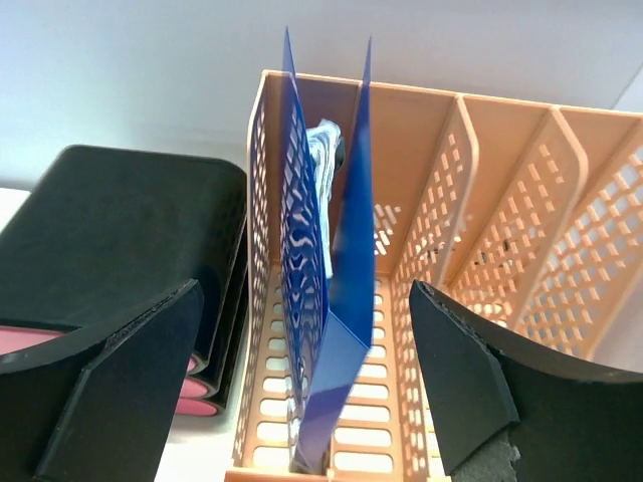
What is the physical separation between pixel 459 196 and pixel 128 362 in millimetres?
275

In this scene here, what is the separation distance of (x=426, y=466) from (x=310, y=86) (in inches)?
12.93

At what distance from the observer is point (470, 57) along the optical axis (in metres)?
0.402

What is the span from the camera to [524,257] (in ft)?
1.154

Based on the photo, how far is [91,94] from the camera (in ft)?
1.527

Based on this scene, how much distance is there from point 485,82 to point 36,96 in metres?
0.527

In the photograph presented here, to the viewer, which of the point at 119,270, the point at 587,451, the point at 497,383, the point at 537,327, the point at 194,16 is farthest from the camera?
the point at 537,327

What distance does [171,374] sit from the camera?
0.398 feet

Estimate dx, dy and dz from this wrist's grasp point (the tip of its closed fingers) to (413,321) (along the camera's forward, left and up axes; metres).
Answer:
(0.001, -0.041, -0.012)

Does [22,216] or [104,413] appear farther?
[22,216]

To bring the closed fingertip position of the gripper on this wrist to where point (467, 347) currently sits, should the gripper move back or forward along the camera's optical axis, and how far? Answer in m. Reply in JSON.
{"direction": "back", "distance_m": 0.055}

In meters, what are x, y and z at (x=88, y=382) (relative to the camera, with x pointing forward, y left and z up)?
(0.079, 0.047, -0.027)

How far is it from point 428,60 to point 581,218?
22.5cm

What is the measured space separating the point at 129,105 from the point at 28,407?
492 millimetres

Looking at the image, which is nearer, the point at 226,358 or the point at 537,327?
the point at 226,358

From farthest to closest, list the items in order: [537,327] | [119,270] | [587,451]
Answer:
[537,327] → [119,270] → [587,451]

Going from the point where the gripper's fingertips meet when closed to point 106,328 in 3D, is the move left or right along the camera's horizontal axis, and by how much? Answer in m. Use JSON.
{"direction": "left", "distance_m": 0.046}

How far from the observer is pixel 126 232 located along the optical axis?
0.320 metres

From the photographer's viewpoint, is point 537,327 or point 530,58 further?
point 537,327

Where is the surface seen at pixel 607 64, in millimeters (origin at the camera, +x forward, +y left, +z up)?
(398, -292, 186)

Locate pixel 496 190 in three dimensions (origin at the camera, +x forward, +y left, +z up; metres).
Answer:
(0.400, -0.179, 0.058)

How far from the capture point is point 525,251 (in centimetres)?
35.3

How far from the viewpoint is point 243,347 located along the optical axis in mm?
444

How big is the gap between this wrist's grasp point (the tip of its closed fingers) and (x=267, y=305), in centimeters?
34.7

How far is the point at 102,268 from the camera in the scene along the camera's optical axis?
11.72 inches

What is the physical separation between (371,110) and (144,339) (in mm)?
300

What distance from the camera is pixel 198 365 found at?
295 millimetres
